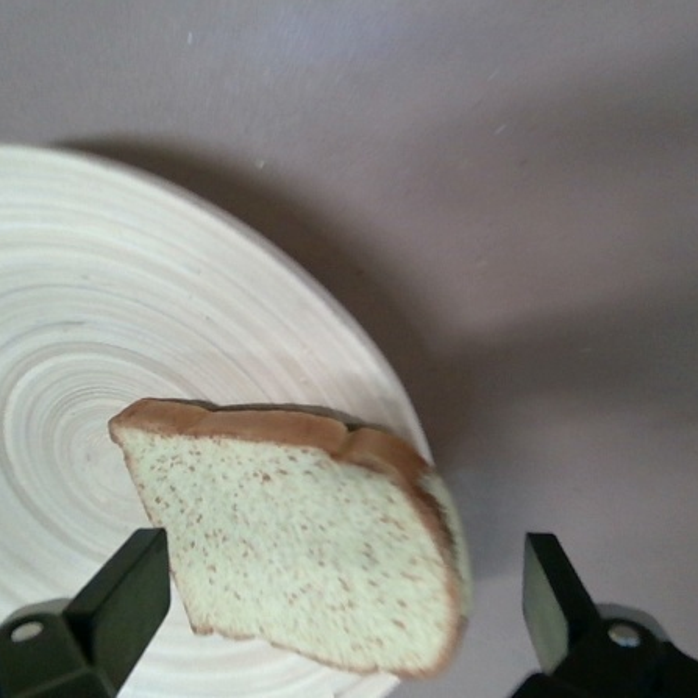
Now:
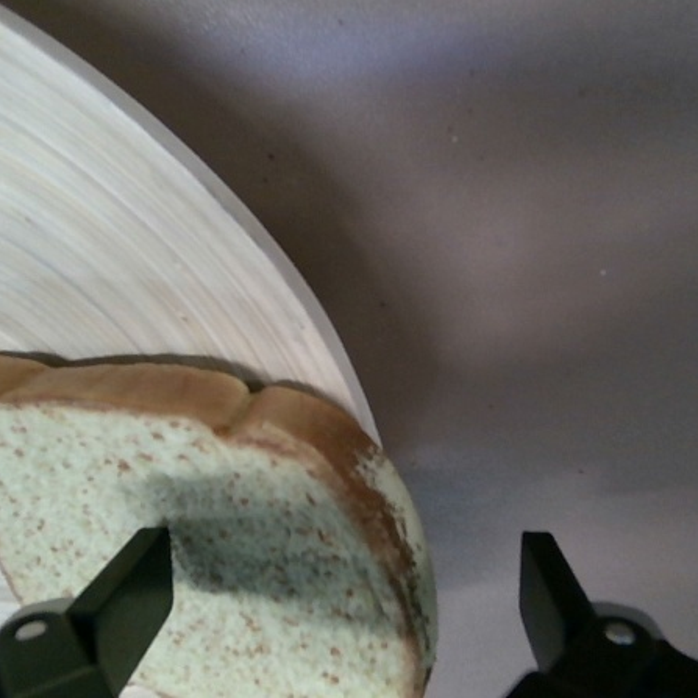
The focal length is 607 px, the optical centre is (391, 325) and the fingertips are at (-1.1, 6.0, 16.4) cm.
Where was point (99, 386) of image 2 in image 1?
[252, 425]
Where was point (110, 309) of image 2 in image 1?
[253, 374]
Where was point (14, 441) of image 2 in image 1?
[190, 460]
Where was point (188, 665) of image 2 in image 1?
[297, 620]
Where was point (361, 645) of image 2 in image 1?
[420, 598]
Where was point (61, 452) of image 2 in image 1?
[222, 468]
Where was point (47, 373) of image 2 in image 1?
[210, 415]
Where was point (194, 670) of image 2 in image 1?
[301, 623]
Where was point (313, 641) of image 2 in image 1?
[387, 596]
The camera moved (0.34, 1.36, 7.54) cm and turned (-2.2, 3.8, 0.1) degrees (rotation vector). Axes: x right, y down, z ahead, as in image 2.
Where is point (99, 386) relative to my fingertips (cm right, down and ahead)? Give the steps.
In image 1: (252, 425)
Lens distortion: small
Without the rotation = (252, 425) rotated by (2.2, -3.8, -0.1) degrees = (210, 403)
Parallax in x = 210 - 99 = 111 px
Pixels from centre = 210 - 391 = -181 px
Depth = (focal length · move right - pixels from centre · move ahead) / parallax = (607 · 0.34 - (-181) · 7.54) / 111 = (206.38 - (-1364.74)) / 111 = 1571.12 / 111 = 14.2 cm
Right of the camera = (x - centre x) · depth / focal length = (99 - 391) · 14.2 / 607 = -6.8 cm
Down from the camera = (y - centre y) · depth / focal length = (386 - 325) · 14.2 / 607 = 1.4 cm
Offset = (right, down, depth) - fingertips = (-6.8, 1.4, 14.2) - (-1.1, 6.0, 16.4) = (-5.7, -4.6, -2.2) cm
Is that point where the fingertips would close? no
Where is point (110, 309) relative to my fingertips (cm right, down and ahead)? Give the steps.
In image 1: (253, 374)
Lens distortion: small
Without the rotation = (253, 374) rotated by (2.2, -3.8, -0.1) degrees = (210, 352)
Parallax in x = 210 - 110 = 100 px
Pixels from centre = 210 - 391 = -181 px
Depth = (focal length · move right - pixels from centre · move ahead) / parallax = (607 · 0.34 - (-181) · 7.54) / 100 = (206.38 - (-1364.74)) / 100 = 1571.12 / 100 = 15.7 cm
Right of the camera = (x - centre x) · depth / focal length = (110 - 391) · 15.7 / 607 = -7.3 cm
Down from the camera = (y - centre y) · depth / focal length = (309 - 325) · 15.7 / 607 = -0.4 cm
Offset = (right, down, depth) - fingertips = (-7.3, -0.4, 15.7) - (-1.1, 6.0, 16.4) = (-6.2, -6.4, -0.7) cm
Is that point where the fingertips would close? no
